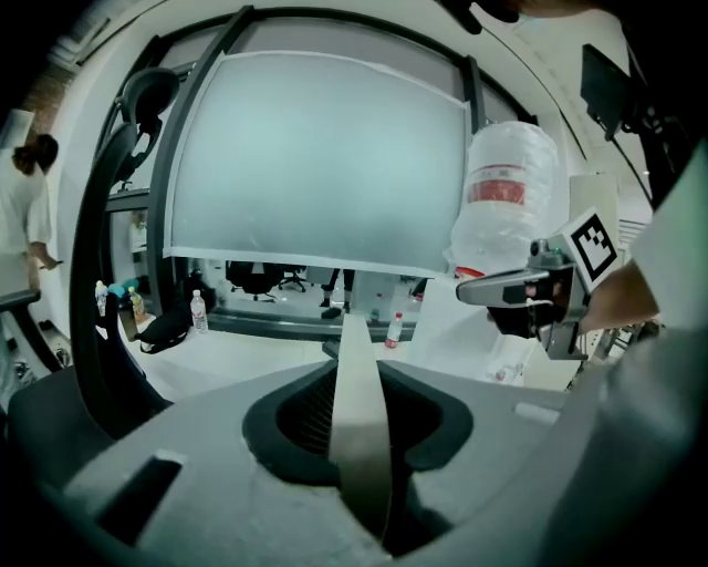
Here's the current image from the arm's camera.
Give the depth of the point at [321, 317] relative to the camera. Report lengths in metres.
Depth: 1.012 m.
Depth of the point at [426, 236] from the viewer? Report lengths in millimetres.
Close to 879 mm.
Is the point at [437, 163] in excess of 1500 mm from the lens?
No
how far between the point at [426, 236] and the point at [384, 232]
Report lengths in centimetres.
Somewhere around 25.6 cm.
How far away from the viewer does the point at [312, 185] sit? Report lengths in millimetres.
Approximately 703 mm.
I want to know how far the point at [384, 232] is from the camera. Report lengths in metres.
Somewhere near 0.828 m.
